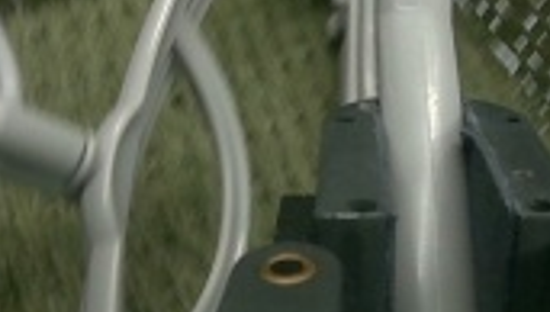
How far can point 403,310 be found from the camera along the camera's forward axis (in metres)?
0.091

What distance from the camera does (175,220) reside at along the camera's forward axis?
0.264 meters

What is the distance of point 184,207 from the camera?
267 millimetres

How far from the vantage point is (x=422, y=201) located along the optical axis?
3.89 inches

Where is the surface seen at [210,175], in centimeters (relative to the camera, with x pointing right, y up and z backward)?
(-2.4, -0.7, -27.5)

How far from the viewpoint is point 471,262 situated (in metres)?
0.094

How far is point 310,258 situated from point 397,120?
1.77 inches

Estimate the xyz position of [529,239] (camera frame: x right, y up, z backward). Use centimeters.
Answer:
(2.8, -0.9, -7.6)

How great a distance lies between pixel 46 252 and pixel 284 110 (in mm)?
104

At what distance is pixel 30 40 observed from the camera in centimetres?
29.8

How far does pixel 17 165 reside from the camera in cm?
16.9

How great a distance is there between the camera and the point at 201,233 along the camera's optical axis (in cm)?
26.3

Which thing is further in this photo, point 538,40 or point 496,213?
point 538,40

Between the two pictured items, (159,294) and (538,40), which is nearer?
(159,294)

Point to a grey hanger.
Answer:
[426, 91]

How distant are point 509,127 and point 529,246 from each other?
0.028 metres

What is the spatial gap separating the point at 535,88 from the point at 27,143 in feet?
0.710
